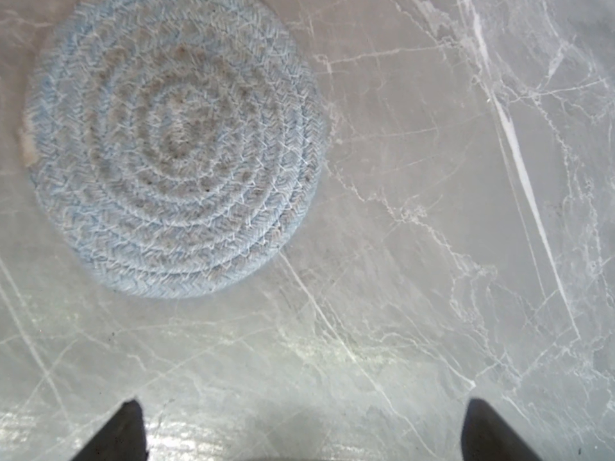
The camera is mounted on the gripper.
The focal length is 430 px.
Question: The blue-grey coaster at pixel 175,137 is how far from the camera, in inches? Reply in plain English.
Answer: The blue-grey coaster at pixel 175,137 lies at roughly 5.9 inches from the camera.

Question: Order the point at 306,150 and the point at 498,400 by distance to the camera: which is closest? Reply in plain English.
Answer: Comparing how far the point at 306,150 and the point at 498,400 are from the camera, the nearer is the point at 306,150.

Question: What is the distance between the camera and the point at 362,182, in inches? Reply in plain English.
Answer: From the viewpoint of this photo, the point at 362,182 is 7.2 inches away.

Question: How far from the camera would you say the point at 394,93 is, in inches? Reply in plain English.
Answer: The distance between the camera and the point at 394,93 comes out to 7.1 inches.

Question: Along the optical axis, what's the offset from the point at 136,55 to the point at 603,299, in inches? Reply in plain English.
Answer: In this image, the point at 603,299 is behind the point at 136,55 by roughly 3.9 inches.

Question: Say the depth of the point at 381,163. (Unit: inches) Reply in plain English.
Answer: Looking through the camera, the point at 381,163 is about 7.3 inches away.

